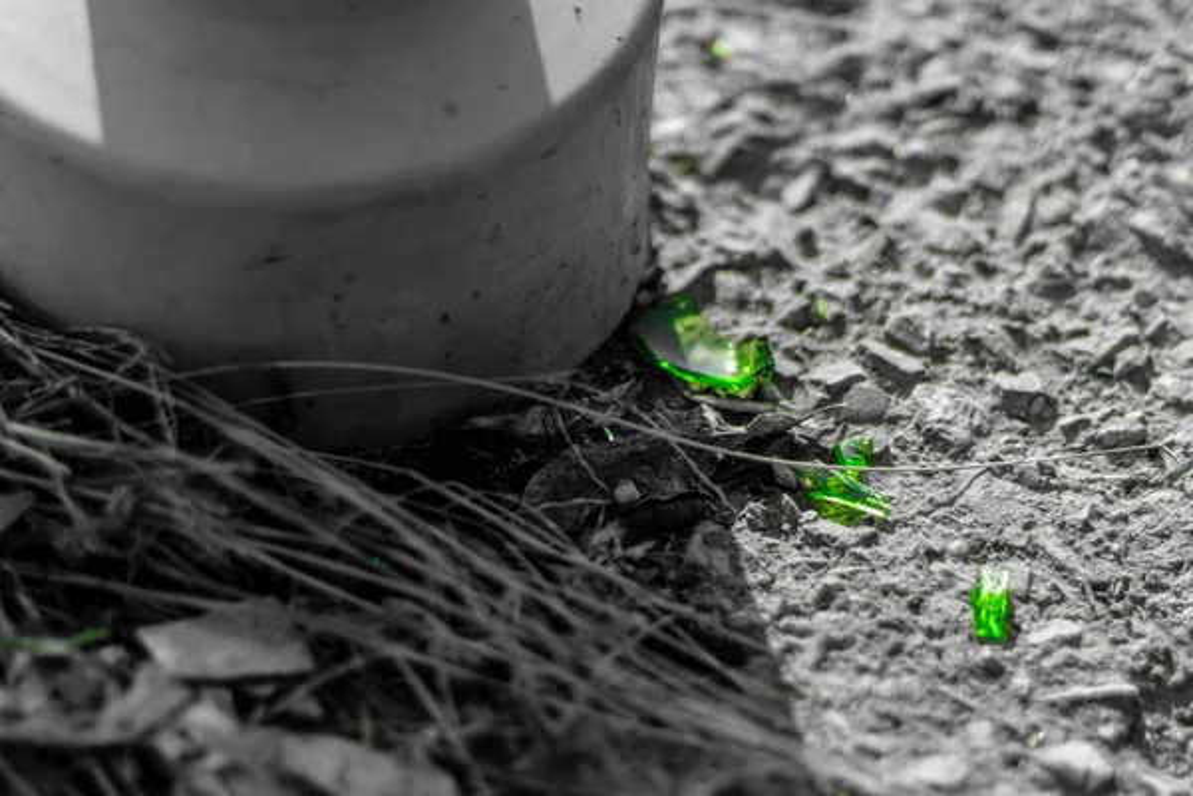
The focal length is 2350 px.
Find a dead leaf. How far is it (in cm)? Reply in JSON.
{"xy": [611, 468], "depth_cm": 55.7}
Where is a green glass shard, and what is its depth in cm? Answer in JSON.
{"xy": [700, 349], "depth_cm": 60.2}
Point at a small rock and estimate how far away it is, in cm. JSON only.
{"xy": [947, 418], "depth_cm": 58.6}
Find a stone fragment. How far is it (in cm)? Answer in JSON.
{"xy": [937, 775], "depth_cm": 50.8}
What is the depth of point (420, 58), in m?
0.52
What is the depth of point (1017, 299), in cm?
61.8
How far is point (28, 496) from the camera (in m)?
0.52
